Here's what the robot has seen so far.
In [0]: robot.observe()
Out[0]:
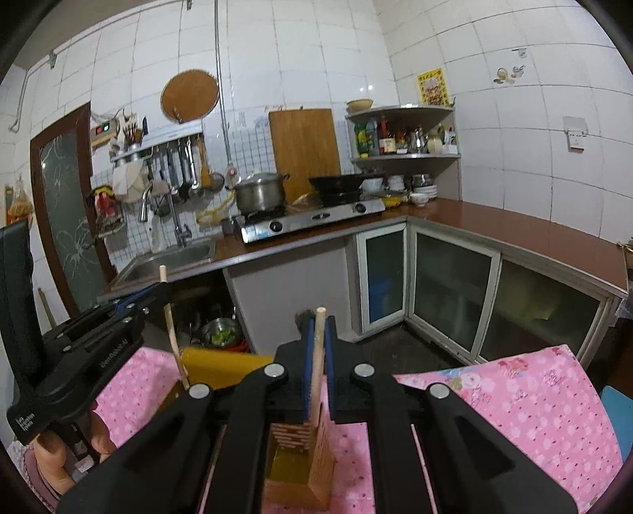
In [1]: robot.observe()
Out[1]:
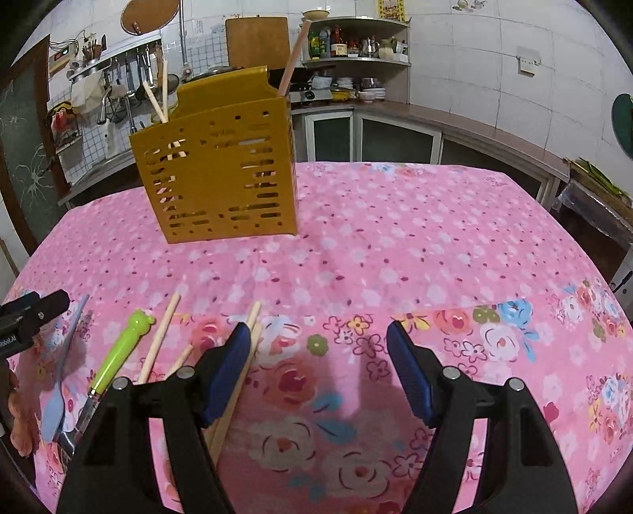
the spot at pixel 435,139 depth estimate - 84.1 centimetres
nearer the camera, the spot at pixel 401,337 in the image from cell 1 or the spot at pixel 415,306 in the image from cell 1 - The spot at pixel 401,337 in the image from cell 1
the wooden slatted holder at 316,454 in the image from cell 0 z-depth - 13.1 centimetres
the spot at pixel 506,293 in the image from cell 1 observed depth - 16.3 centimetres
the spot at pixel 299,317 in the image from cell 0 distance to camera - 119.1 centimetres
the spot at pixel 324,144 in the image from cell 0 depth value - 146.4 centimetres
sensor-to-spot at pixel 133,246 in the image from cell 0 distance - 120.3 centimetres
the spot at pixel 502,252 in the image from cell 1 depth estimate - 20.3 centimetres
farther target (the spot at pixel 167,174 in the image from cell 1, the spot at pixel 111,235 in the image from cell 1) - The spot at pixel 111,235 in the image from cell 1
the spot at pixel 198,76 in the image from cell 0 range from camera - 102.2 centimetres
